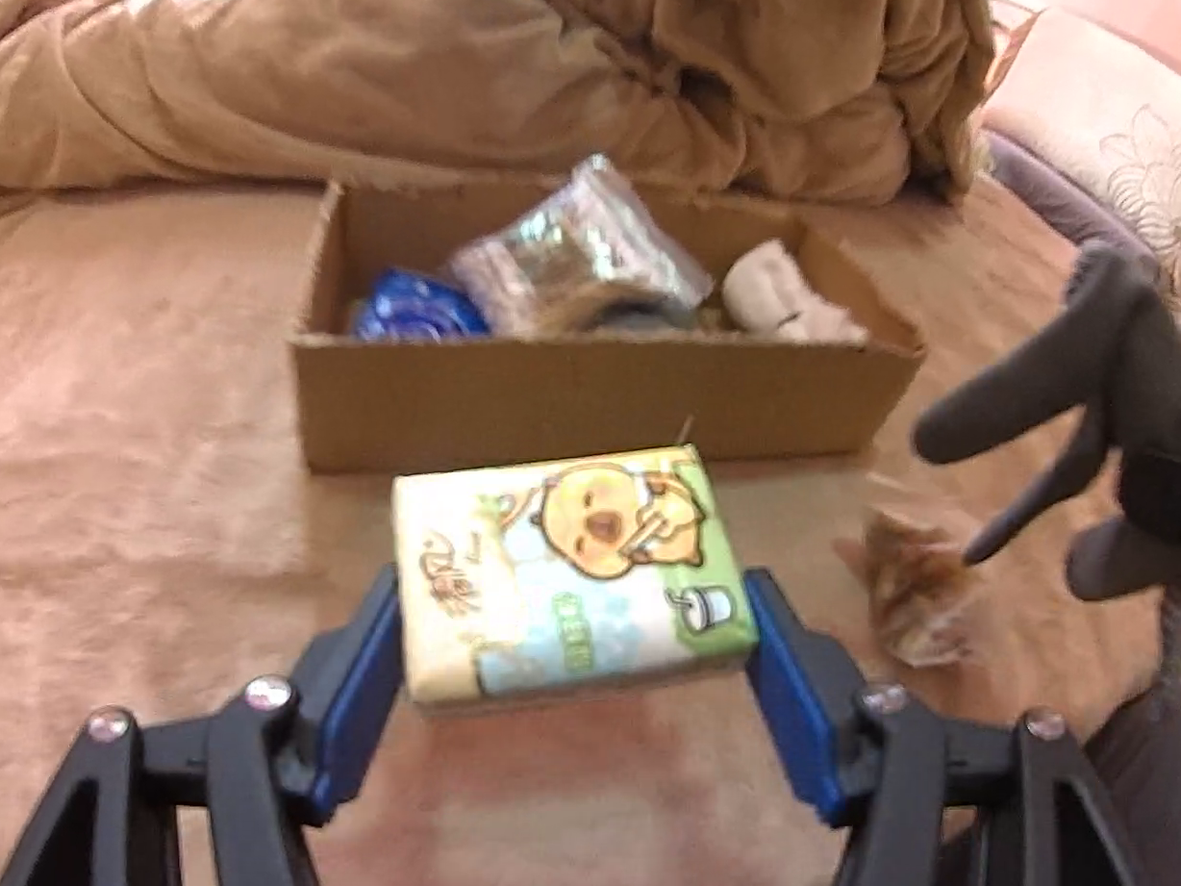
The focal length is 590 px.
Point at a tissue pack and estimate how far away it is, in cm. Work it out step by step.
Location: (540, 581)
Edge pixels: (400, 594), (733, 558)
Size in the image = sqrt((733 - 400)^2 + (594 - 558)^2) = 335 px
Actual size ≈ 6.1 cm
Depth = focal length * actual size / size in the image = 590 * 6.1 / 335 = 10.7 cm
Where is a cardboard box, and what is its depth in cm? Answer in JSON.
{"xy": [471, 403], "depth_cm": 19.3}
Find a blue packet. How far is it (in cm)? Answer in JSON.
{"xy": [408, 307], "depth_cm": 24.4}
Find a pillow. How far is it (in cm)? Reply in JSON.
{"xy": [1038, 181], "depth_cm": 82.4}
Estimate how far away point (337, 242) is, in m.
0.237
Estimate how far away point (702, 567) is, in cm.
10.5
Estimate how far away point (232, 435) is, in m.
0.215
